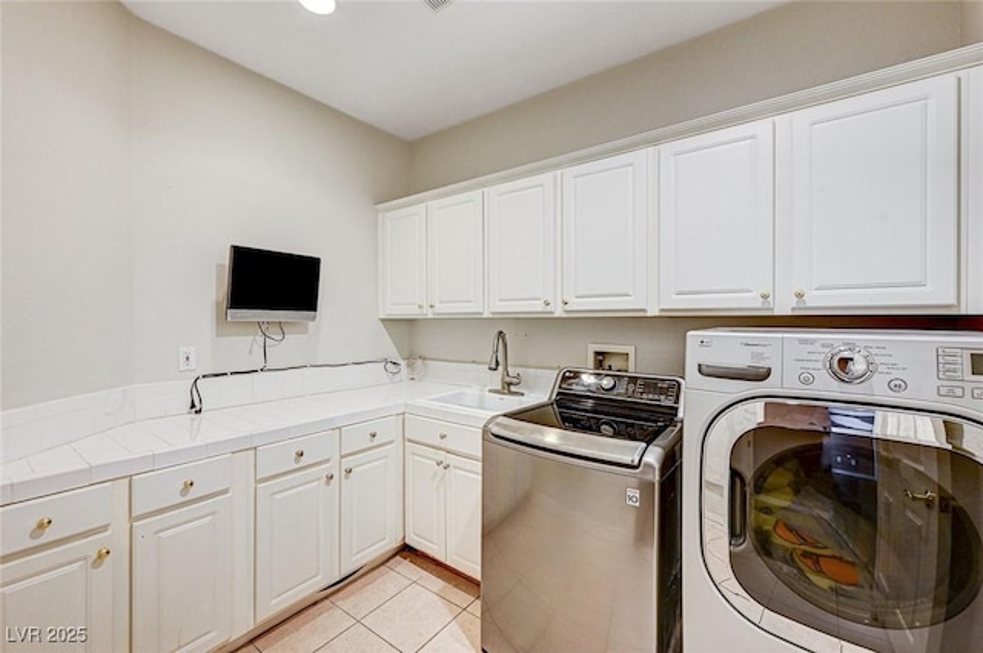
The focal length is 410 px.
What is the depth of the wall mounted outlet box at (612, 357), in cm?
227.4
